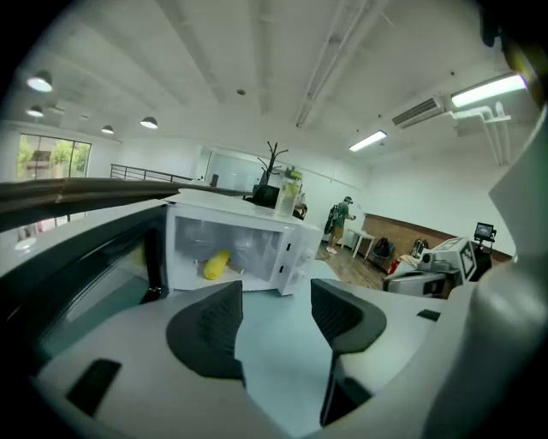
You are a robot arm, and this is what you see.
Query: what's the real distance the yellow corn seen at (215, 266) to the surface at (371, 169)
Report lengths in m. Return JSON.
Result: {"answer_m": 5.218}
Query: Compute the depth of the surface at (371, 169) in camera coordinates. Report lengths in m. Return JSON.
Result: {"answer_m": 3.737}
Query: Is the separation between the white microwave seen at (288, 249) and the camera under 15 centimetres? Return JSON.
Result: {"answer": false}
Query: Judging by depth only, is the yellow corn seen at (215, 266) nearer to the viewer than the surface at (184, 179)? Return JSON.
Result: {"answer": true}
